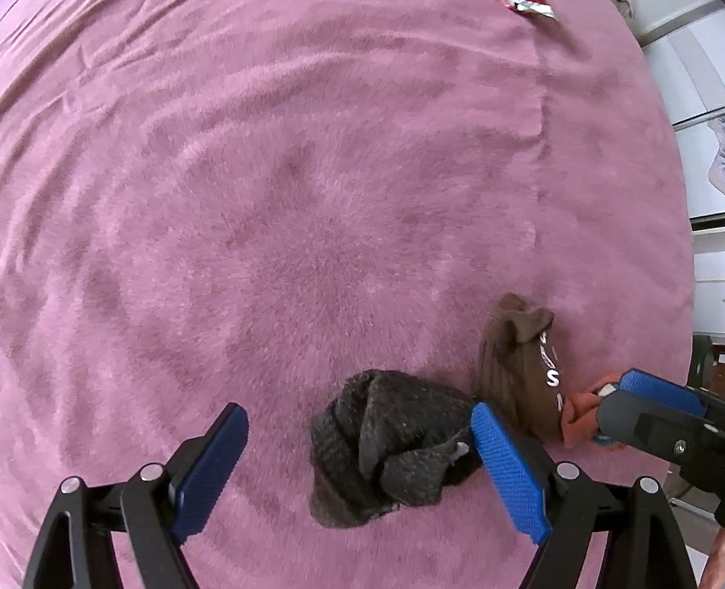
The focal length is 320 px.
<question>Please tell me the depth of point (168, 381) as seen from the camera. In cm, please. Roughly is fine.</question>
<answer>12 cm</answer>
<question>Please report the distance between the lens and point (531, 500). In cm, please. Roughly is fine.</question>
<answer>6 cm</answer>
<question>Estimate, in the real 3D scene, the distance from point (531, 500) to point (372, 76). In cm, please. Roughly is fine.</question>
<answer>20 cm</answer>
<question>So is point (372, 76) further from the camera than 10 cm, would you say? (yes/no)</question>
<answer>Yes</answer>
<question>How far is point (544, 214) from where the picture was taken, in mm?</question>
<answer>171 mm</answer>
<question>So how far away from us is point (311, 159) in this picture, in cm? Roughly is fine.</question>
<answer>14 cm</answer>
